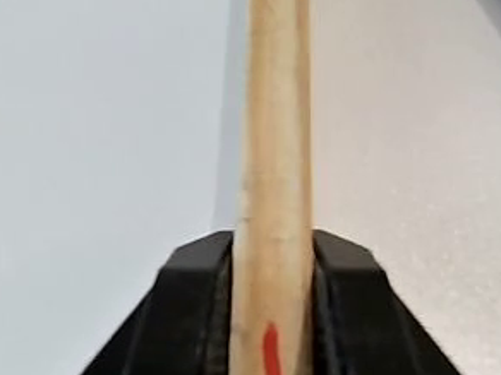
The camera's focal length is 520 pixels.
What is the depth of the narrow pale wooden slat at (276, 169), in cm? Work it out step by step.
Actual size ~ 1.1 cm
Endpoints: (243, 169), (309, 169)
Size in the image = 309 - 243 = 66 px
Distance from the camera = focal length * actual size / size in the image = 520 * 1.1 / 66 = 8.7 cm
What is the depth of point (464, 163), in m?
0.13
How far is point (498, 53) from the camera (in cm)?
14.3
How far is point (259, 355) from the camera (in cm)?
7.3
